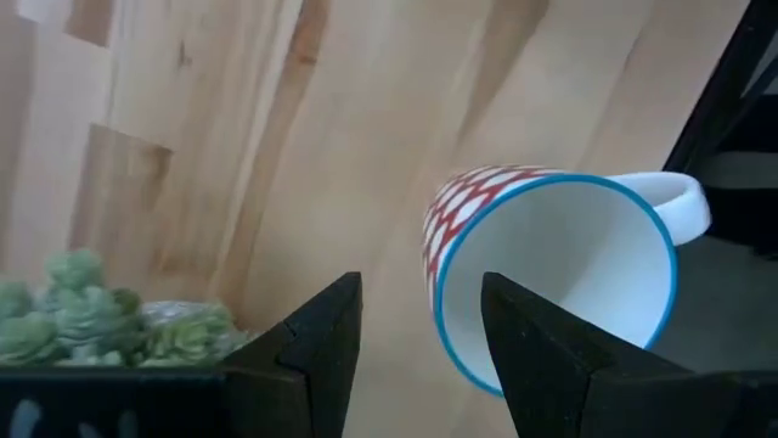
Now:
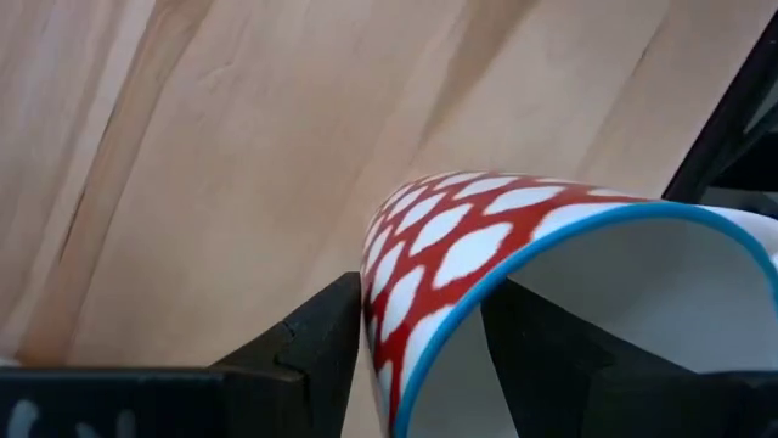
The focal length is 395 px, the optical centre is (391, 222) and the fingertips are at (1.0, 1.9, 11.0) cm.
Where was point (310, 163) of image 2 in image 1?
[383, 166]
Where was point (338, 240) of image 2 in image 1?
[405, 219]
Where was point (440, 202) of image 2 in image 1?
[470, 193]
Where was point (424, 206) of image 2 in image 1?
[460, 196]
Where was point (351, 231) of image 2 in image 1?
[414, 212]
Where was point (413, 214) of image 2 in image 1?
[453, 203]
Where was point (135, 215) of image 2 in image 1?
[274, 216]
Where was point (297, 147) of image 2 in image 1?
[374, 156]
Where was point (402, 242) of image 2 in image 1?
[446, 224]
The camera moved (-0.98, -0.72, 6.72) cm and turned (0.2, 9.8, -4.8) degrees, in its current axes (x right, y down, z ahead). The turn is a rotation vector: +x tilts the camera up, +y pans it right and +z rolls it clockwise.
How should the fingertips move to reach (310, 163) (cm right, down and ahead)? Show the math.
In image 1: (383, 166)
Lens distortion: small
Corrected for the turn = (383, 166) rotated by (-0.2, -9.8, 4.8) degrees = (319, 163)
Disparity in x = 319 - 310 = 9 px, too small to triangulate
Depth ≈ 15.3 cm
Right of the camera = (x - centre x) · depth / focal length = (310 - 391) · 15.3 / 395 = -3.1 cm
Down from the camera = (y - centre y) · depth / focal length = (163 - 222) · 15.3 / 395 = -2.3 cm
From the fingertips = (right, down, depth) - fingertips = (-3.1, -2.3, 15.3) - (1.0, 1.9, 11.0) = (-4.1, -4.2, 4.3) cm
Between the fingers? no
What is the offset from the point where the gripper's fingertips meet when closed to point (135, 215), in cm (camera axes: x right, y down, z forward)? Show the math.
In image 1: (274, 216)
Lens distortion: small
Corrected for the turn = (274, 216) rotated by (-0.2, -9.8, 4.8) degrees = (197, 204)
Disparity in x = 197 - 135 = 62 px
Pixels from centre = 197 - 391 = -194 px
Depth = (focal length · move right - pixels from centre · move ahead) / disparity = (395 · (-0.98) - (-194) · 6.72) / 62 = (-387.1 - (-1303.68)) / 62 = 916.58 / 62 = 14.8 cm
Right of the camera = (x - centre x) · depth / focal length = (135 - 391) · 14.8 / 395 = -9.6 cm
Down from the camera = (y - centre y) · depth / focal length = (215 - 222) · 14.8 / 395 = -0.3 cm
From the fingertips = (right, down, depth) - fingertips = (-9.6, -0.3, 14.8) - (1.0, 1.9, 11.0) = (-10.6, -2.2, 3.8) cm
Between the fingers? no
